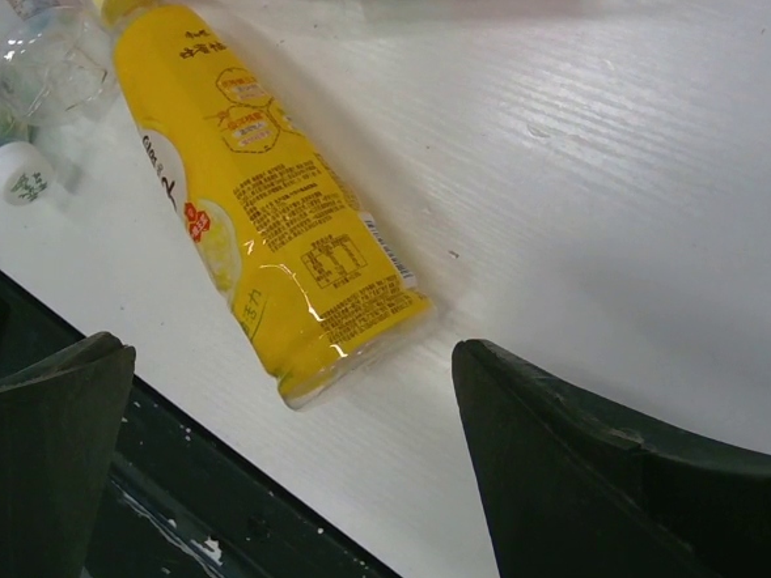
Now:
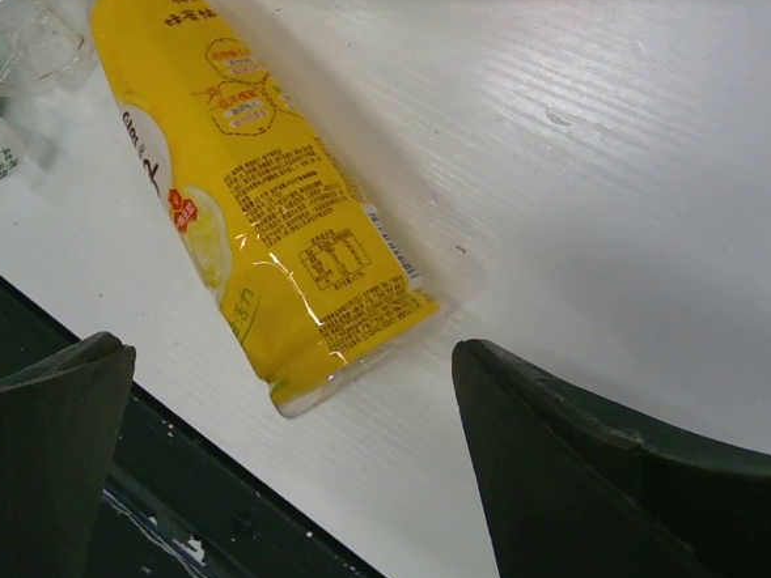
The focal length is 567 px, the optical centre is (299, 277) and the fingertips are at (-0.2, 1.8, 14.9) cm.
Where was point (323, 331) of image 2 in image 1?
[324, 326]
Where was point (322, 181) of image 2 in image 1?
[322, 191]
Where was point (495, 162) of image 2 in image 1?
[482, 173]
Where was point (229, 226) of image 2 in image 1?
[239, 234]
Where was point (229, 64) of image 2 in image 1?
[237, 91]
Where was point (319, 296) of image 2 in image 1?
[319, 294]
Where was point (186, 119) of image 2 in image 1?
[199, 140]
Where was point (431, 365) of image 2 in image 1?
[430, 364]
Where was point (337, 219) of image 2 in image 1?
[335, 225]
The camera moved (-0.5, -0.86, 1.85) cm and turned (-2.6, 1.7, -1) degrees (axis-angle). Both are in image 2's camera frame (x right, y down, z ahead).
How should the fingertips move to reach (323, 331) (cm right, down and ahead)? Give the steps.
Match in image 1: (324, 326)
Lens distortion: small
Without the rotation = (324, 326) rotated by (2.6, -1.7, 1) degrees = (306, 300)
Shift in y = 300 - 331 = -31 px
Pixels from centre = 300 - 277 = 23 px
Depth = (focal length * move down - pixels from centre * move ahead) / shift = (567 * (-0.86) - 23 * 1.85) / (-31) = (-487.62 - 42.55) / (-31) = -530.17 / (-31) = 17.1 cm
Right of the camera = (x - centre x) * depth / focal length = (323 - 299) * 17.1 / 567 = 0.7 cm
Down from the camera = (y - centre y) * depth / focal length = (331 - 277) * 17.1 / 567 = 1.6 cm
From the fingertips = (right, down, depth) - fingertips = (0.7, 1.6, 17.1) - (-0.2, 1.8, 14.9) = (0.9, -0.2, 2.2) cm
Between the fingers? no
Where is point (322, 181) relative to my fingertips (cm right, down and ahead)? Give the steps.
Match in image 1: (322, 191)
Lens distortion: small
Without the rotation = (322, 191) rotated by (2.6, -1.7, 1) degrees = (307, 165)
Shift in y = 165 - 181 = -16 px
Pixels from centre = 165 - 277 = -112 px
Depth = (focal length * move down - pixels from centre * move ahead) / shift = (567 * (-0.86) - (-112) * 1.85) / (-16) = (-487.62 - (-207.2)) / (-16) = -280.42 / (-16) = 17.5 cm
Right of the camera = (x - centre x) * depth / focal length = (322 - 299) * 17.5 / 567 = 0.7 cm
Down from the camera = (y - centre y) * depth / focal length = (181 - 277) * 17.5 / 567 = -3.0 cm
From the fingertips = (right, down, depth) - fingertips = (0.7, -3.0, 17.5) - (-0.2, 1.8, 14.9) = (0.9, -4.8, 2.6) cm
Between the fingers? no
